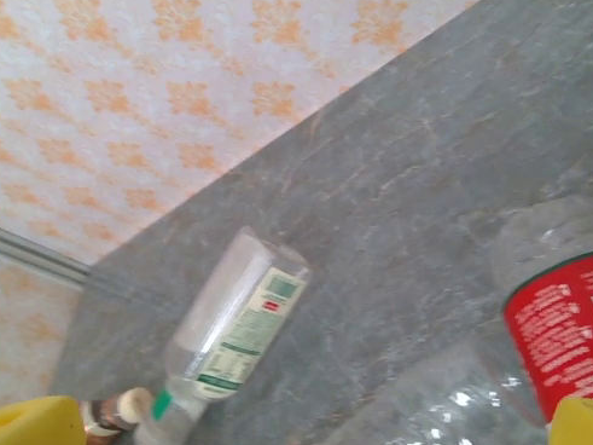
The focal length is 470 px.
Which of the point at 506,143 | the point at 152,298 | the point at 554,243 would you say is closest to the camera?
the point at 554,243

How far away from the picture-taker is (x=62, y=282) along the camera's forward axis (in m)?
0.875

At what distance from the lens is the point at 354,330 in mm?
334

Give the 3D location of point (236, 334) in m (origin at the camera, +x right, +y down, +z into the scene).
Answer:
(-0.045, 0.084, 0.355)

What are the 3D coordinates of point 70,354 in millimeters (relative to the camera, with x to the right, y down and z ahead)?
(-345, 202, 724)

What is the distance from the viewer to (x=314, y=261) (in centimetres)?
40.2

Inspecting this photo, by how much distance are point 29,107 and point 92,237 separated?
0.287 meters

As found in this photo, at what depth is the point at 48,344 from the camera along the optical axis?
821 millimetres

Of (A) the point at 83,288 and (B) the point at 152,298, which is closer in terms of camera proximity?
(B) the point at 152,298

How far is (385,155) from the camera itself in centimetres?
39.7

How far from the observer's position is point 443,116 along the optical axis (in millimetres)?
369

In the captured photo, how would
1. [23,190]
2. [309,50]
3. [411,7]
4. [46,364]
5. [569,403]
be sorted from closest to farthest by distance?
1. [569,403]
2. [411,7]
3. [309,50]
4. [23,190]
5. [46,364]

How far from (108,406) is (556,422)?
47.6 centimetres

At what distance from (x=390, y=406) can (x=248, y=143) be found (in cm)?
42.1

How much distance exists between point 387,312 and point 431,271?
0.042 m

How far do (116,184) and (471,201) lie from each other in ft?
1.713

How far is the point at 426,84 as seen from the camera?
1.320 feet

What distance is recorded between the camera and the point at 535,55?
330 millimetres

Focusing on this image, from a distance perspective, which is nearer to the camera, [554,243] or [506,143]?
[554,243]

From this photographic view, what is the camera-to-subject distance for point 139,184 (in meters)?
0.671

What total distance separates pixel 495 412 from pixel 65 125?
0.568 metres

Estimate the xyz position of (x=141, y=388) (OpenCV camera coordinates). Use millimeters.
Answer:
(-157, 169, 479)

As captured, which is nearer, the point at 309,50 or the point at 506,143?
the point at 506,143
